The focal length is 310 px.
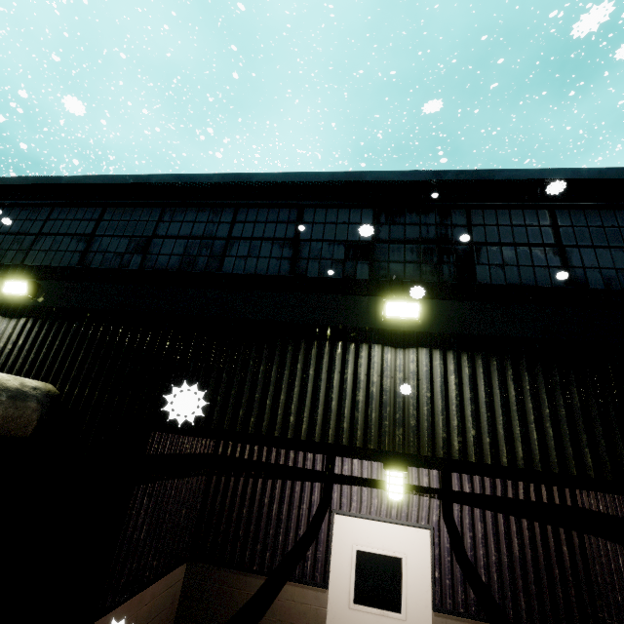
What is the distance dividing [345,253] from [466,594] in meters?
5.31

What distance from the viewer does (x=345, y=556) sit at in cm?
490

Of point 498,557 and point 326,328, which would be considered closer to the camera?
point 326,328

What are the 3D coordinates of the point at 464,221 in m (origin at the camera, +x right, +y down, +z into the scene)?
(2.39, -1.41, 4.88)

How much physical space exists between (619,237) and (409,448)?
4279 millimetres

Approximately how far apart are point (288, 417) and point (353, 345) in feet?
4.09

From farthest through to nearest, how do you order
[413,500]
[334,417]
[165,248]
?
[165,248], [413,500], [334,417]

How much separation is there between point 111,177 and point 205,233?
2325 mm

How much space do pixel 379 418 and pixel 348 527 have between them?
256 centimetres

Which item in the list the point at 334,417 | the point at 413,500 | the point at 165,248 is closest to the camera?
the point at 334,417

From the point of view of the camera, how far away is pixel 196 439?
517 centimetres

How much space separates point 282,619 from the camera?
15.3ft

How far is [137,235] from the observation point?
5656mm

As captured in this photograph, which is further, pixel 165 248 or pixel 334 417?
pixel 165 248

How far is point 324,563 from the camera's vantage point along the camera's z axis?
4.88 metres

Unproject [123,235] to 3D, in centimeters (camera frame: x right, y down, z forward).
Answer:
(-345, -140, 570)

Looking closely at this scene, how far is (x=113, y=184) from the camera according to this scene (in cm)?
596

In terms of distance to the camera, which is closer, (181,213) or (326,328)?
(326,328)

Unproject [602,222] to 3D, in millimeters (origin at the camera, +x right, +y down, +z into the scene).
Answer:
(4249, -1307, 4570)

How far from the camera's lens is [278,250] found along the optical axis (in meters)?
5.12

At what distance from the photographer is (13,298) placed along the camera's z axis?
17.2 feet

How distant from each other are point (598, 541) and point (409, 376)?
3.67 metres

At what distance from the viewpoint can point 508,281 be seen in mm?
4395
